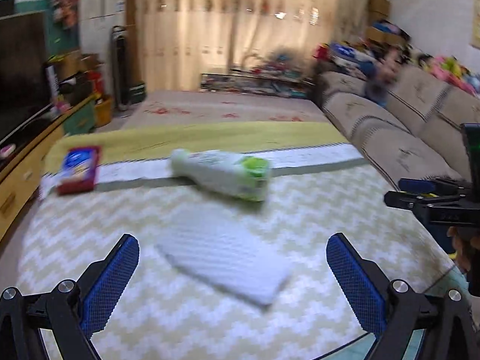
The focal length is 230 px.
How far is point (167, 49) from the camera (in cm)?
248.5
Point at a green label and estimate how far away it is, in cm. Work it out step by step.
Location: (256, 167)
Edge pixels: (239, 162), (267, 170)
Size in pixels = √((267 - 239)² + (170 - 162)²) = 29 px
Actual size ≈ 3.9 cm
Distance = focal length · actual size / size in pixels = 230 · 3.9 / 29 = 30.9 cm
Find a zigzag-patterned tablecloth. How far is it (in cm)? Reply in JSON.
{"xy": [164, 333], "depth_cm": 17.8}
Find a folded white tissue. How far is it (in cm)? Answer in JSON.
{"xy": [228, 270], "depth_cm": 24.3}
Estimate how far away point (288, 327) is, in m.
0.191
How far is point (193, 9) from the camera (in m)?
2.244
